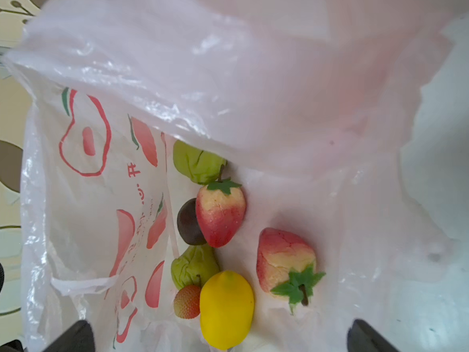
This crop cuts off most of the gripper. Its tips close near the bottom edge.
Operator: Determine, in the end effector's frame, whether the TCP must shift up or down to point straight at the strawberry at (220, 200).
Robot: It's down in the gripper's frame.
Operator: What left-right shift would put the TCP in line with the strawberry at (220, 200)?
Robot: It's 0.003 m to the right.
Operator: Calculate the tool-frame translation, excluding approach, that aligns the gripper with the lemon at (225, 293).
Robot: It's 0.009 m to the right and 0.157 m down.
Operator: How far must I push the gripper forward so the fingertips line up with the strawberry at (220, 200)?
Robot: 0.194 m in the pointing direction.
